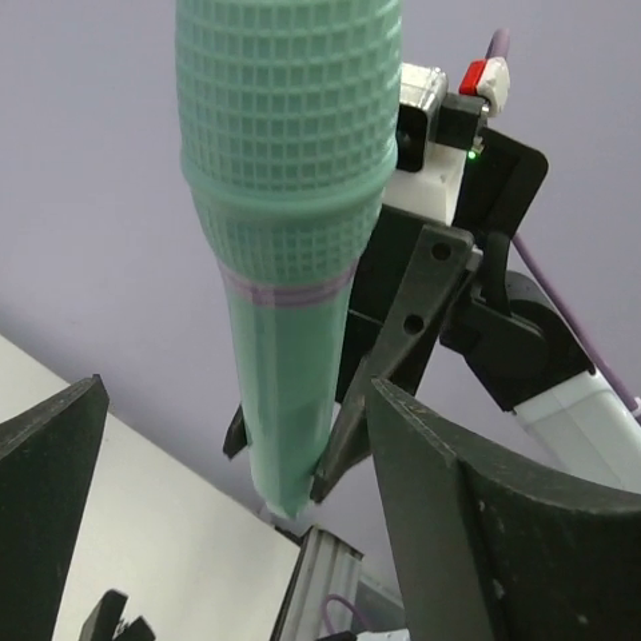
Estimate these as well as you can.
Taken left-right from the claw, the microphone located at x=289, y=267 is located 0.014 metres to the right.
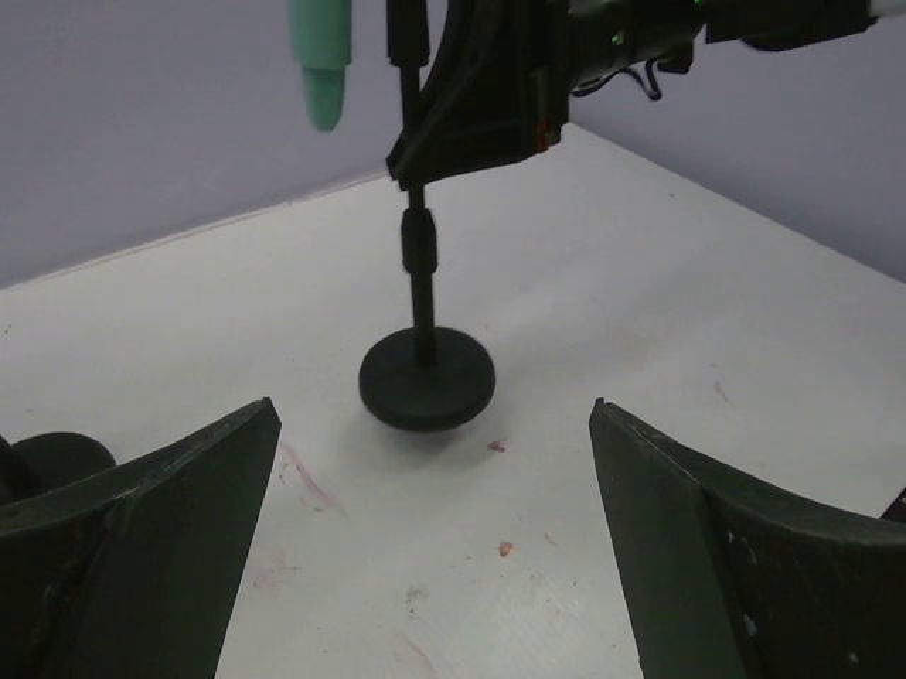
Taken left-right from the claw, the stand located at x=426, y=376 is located 0.017 metres to the left.
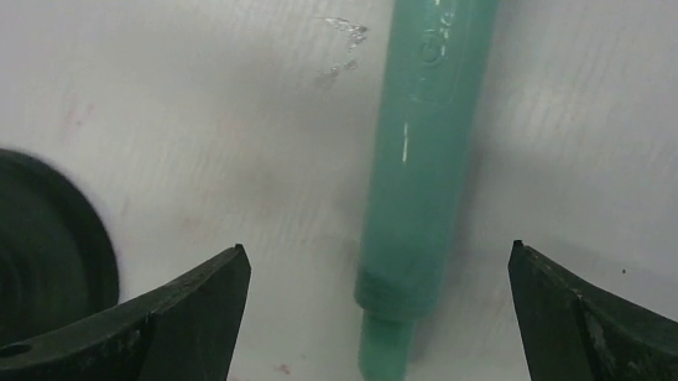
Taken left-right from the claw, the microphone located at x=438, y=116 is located 0.019 metres to the right.
